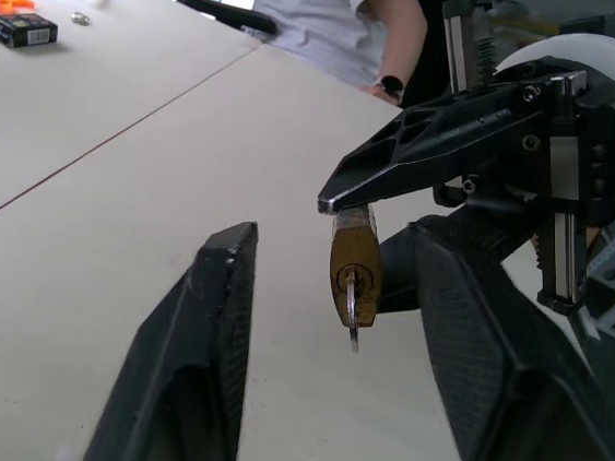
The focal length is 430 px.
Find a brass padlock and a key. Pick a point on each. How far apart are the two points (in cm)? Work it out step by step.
Brass padlock: pixel (355, 264), depth ≈ 10.5 cm
Key: pixel (350, 311), depth ≈ 10.7 cm
Gap across the image ≈ 1.2 cm
Depth gap = 10.7 − 10.5 = 0.2 cm
Distance = √(gap across the image² + depth gap²) = √(1.2² + 0.2²) = 1.2 cm
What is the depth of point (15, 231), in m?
0.222
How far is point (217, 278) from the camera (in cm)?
7.4
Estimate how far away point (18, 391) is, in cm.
16.2
